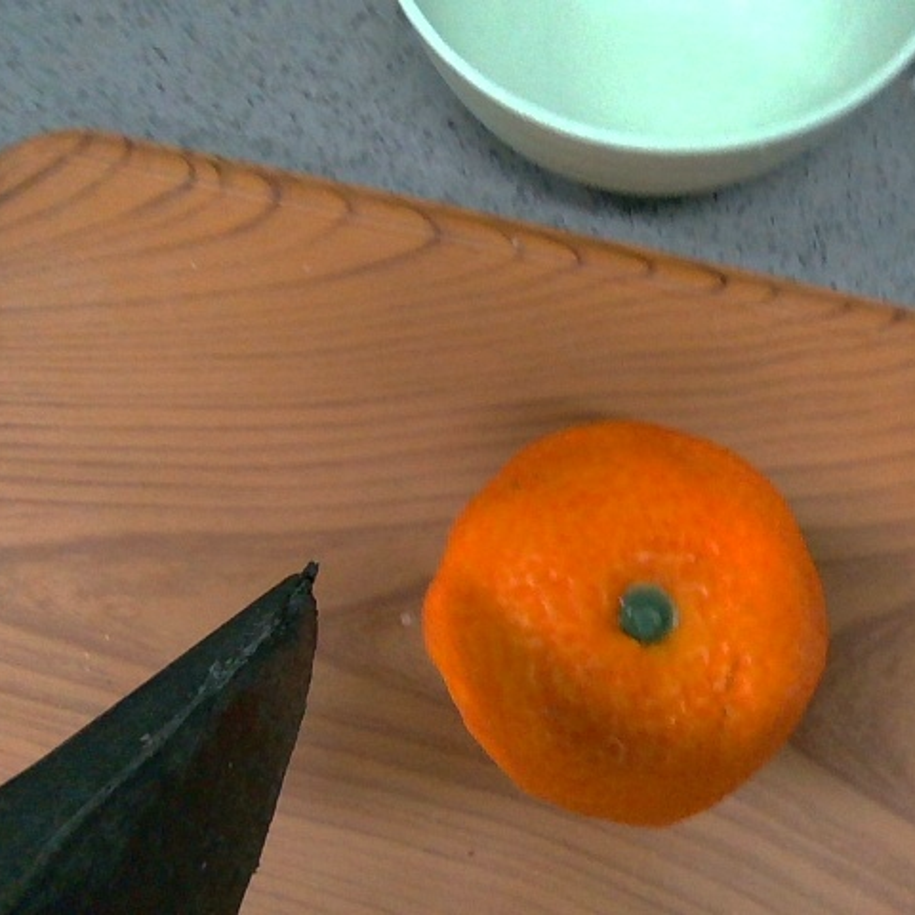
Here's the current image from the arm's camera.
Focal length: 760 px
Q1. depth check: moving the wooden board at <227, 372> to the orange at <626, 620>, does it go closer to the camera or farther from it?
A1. closer

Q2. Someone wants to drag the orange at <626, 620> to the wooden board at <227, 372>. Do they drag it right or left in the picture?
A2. left

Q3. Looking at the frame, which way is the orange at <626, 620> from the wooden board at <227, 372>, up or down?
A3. down

